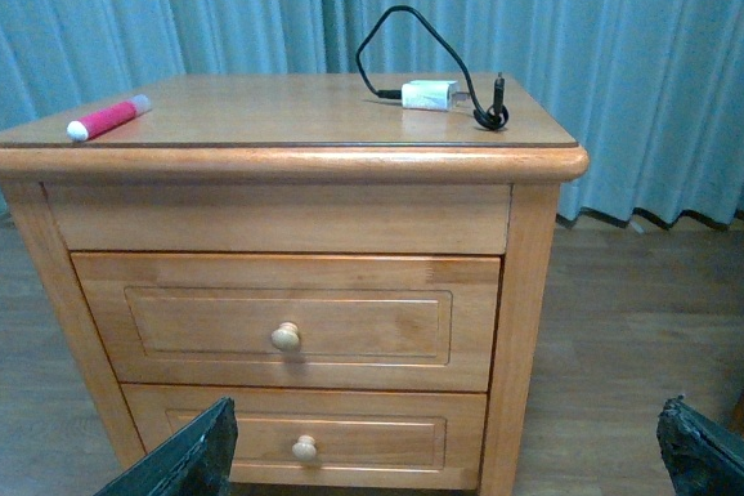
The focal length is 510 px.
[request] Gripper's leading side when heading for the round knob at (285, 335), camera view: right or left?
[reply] Left.
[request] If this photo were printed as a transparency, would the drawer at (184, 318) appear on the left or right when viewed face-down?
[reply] Right.
